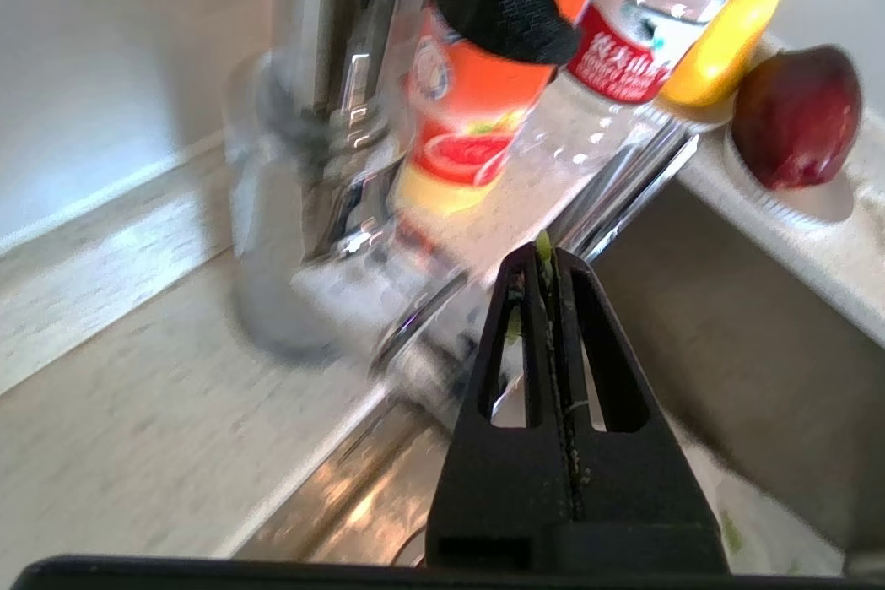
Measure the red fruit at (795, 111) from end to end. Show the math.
Real size ≈ 9.5 cm
Opposite edges: (785, 52), (809, 187)
Apparent size = √((809 − 785)² + (187 − 52)²) = 137 px
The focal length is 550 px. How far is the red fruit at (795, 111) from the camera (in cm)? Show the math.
Distance = focal length × real size / apparent size = 550 × 9.5 / 137 = 38.1 cm
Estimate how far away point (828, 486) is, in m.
0.464
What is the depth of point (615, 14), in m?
0.262
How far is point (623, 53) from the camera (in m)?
0.274
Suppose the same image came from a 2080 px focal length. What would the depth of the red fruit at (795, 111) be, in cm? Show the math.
Distance = focal length × real size / apparent size = 2080 × 9.5 / 137 = 144.2 cm
